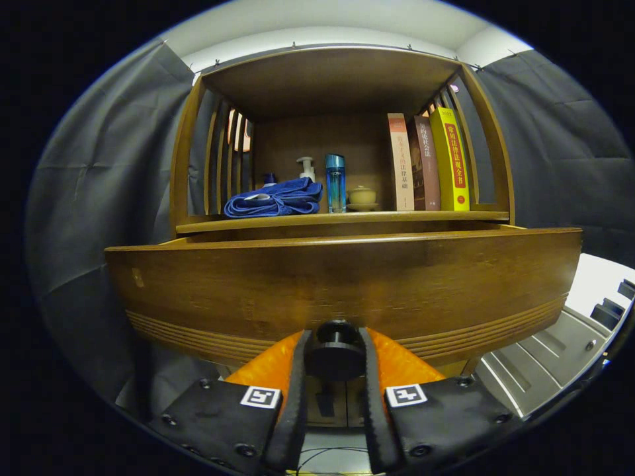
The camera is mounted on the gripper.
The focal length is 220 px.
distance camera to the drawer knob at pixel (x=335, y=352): 11.5 cm.
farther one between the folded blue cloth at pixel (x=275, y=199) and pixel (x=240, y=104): Pixel (x=240, y=104).
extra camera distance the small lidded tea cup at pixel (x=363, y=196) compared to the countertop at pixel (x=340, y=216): 27.0 cm.
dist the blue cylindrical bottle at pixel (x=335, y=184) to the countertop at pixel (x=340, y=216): 33.9 cm.
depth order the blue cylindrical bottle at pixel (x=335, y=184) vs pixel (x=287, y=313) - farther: The blue cylindrical bottle at pixel (x=335, y=184).
